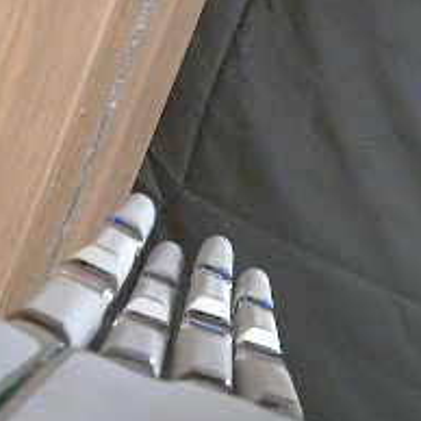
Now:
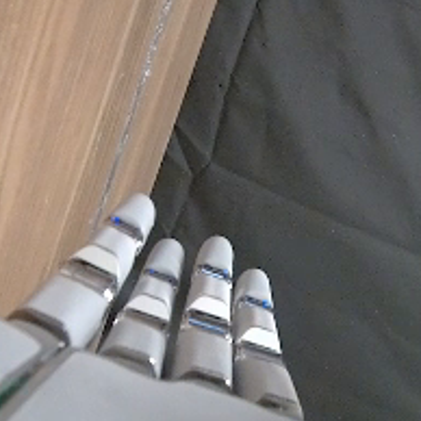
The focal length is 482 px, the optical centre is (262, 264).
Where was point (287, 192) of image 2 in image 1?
[258, 220]
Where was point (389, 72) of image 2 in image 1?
[362, 108]
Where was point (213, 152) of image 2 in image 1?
[186, 180]
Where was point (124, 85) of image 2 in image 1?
[86, 119]
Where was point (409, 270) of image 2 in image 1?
[377, 302]
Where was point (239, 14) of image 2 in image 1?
[216, 44]
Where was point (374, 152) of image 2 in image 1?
[345, 185]
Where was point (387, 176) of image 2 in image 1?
[357, 209]
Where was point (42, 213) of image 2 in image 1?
out of view
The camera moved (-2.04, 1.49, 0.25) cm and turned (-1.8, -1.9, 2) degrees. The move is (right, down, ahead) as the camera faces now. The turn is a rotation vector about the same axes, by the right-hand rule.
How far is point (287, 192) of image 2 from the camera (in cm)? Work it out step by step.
Same point in image 1: (258, 220)
Lens distortion: small, but non-square pixels can throw off triangulation
Depth by eye ≈ 68.8 cm
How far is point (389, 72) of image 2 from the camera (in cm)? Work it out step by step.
Same point in image 1: (362, 108)
Lens distortion: small, but non-square pixels can throw off triangulation
Depth by eye ≈ 67.7 cm
